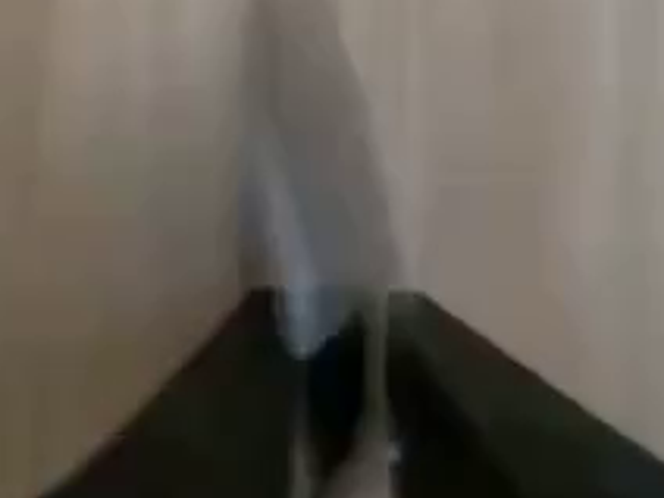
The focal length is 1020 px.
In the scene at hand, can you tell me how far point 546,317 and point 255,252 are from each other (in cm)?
3.4

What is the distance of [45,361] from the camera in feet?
0.31

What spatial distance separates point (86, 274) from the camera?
96 mm

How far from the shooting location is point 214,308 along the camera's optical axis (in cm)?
10.0

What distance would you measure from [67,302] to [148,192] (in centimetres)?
1.3

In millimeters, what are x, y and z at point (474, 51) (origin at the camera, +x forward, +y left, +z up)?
(108, -15, 21)

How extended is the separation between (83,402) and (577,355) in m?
0.05

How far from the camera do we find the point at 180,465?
2.65 inches

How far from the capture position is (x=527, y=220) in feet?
0.36

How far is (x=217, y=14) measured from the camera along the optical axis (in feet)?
0.32

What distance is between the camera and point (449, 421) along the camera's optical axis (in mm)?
84

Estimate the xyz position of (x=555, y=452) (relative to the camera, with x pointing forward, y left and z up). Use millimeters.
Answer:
(73, -15, -14)

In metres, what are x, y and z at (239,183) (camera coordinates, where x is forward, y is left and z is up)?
(0.100, 0.009, 0.007)

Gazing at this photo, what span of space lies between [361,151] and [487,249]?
0.02 meters

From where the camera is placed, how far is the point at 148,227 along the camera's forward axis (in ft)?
0.32

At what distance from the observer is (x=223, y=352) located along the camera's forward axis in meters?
0.09
